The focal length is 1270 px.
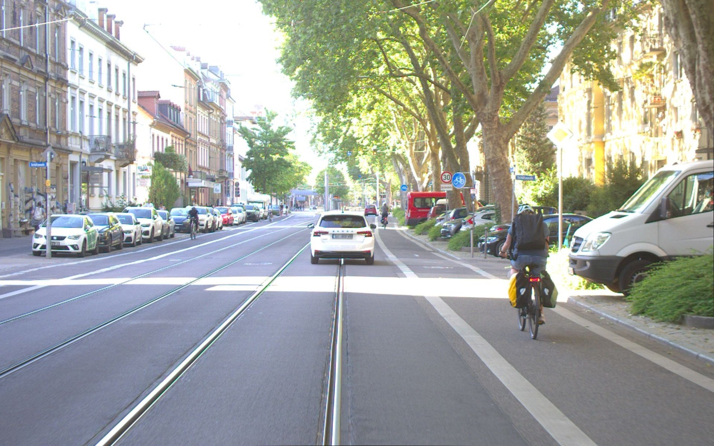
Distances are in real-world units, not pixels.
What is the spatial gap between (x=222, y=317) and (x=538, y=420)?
8799 millimetres

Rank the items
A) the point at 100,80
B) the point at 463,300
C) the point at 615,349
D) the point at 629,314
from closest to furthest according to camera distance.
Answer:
the point at 615,349 < the point at 629,314 < the point at 463,300 < the point at 100,80

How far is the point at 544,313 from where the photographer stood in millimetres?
15248

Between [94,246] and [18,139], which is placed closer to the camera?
[94,246]

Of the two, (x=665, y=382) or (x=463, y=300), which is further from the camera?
(x=463, y=300)

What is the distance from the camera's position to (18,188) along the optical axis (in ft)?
190

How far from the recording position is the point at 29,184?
60.2m

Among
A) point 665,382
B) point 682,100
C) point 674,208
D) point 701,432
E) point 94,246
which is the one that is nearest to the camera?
point 701,432

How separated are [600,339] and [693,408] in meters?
5.38

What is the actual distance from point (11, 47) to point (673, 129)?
3442 cm

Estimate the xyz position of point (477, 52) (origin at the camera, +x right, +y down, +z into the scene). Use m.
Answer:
(4.75, -6.39, 49.24)

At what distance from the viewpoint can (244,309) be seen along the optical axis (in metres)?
19.2

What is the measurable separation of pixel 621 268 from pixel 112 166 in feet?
184

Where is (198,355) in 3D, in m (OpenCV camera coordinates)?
(-1.61, 1.41, 13.19)

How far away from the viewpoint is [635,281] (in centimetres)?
2016

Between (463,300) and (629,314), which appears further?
(463,300)

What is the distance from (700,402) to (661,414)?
904 millimetres

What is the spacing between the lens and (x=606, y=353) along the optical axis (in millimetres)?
14421

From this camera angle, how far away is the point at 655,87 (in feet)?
221

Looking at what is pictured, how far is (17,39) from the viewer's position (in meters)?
57.1

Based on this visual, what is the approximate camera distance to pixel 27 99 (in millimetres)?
59203

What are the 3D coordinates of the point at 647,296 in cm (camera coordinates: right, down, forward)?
(420, 112, 1825)

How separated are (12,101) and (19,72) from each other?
2.01 m
